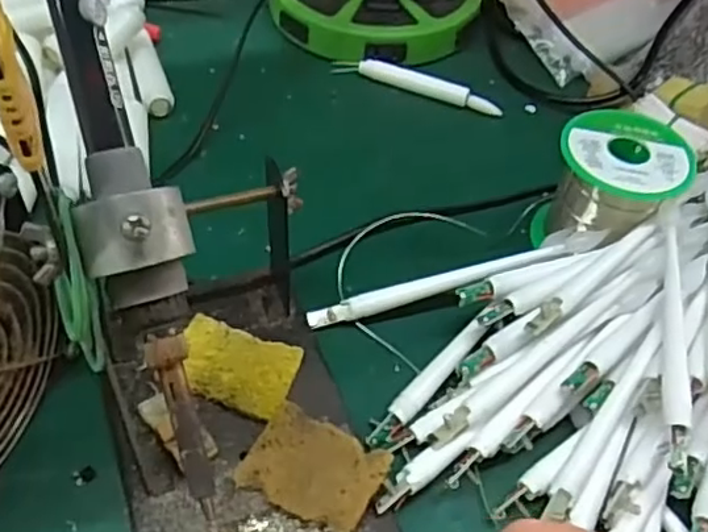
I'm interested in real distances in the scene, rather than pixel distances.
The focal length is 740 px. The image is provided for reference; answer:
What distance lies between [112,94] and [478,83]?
0.35 meters

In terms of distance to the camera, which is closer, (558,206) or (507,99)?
(558,206)

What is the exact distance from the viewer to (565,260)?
0.37m

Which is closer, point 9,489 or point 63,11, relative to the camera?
point 63,11

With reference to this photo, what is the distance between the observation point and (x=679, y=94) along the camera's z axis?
459 mm

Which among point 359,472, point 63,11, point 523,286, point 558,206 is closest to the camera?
point 63,11

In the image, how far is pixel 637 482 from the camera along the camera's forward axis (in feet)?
0.98

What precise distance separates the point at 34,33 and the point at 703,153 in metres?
0.41

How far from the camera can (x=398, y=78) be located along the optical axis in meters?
0.51

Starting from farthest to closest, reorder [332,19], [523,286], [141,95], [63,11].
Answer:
[332,19]
[141,95]
[523,286]
[63,11]

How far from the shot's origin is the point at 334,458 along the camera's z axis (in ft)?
1.01

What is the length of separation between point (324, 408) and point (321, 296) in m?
0.07

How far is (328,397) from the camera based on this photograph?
13.50 inches

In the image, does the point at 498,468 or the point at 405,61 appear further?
the point at 405,61

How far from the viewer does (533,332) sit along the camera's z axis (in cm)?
34.0

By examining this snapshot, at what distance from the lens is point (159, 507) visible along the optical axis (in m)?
0.30

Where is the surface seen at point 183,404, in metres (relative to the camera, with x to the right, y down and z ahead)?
(-0.051, 0.042, 0.222)

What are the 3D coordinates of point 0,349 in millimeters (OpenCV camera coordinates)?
(-141, 33, 294)

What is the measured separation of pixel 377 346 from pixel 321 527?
10.4 cm

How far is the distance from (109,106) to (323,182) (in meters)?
0.24

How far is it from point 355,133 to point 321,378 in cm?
19.3

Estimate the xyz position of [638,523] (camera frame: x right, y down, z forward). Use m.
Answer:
(0.114, 0.103, 0.294)

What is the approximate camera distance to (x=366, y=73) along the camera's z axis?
0.51 m
